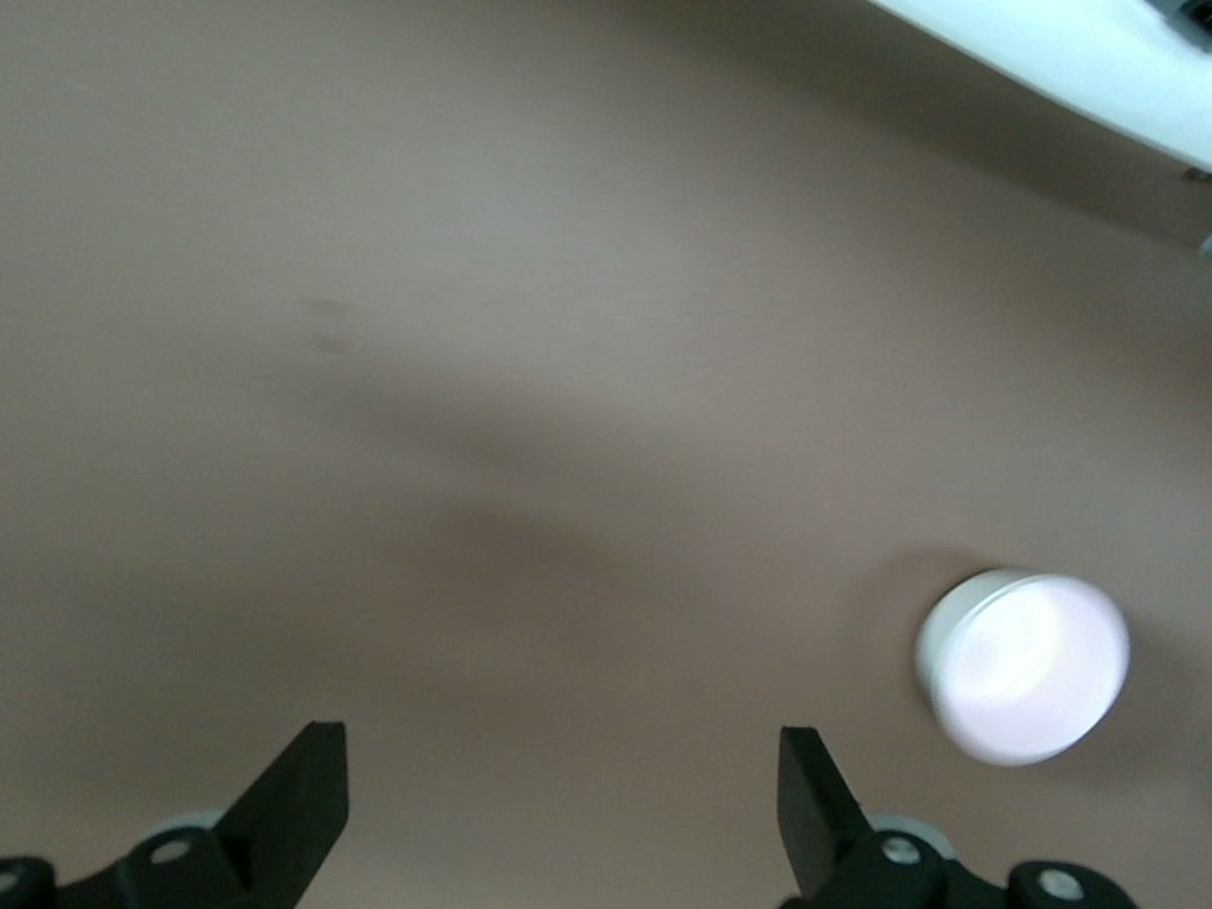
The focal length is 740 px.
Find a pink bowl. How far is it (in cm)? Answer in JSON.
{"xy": [1033, 667], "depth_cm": 49.3}
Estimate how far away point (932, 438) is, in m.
0.47
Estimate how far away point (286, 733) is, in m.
0.46
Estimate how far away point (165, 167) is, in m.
0.39
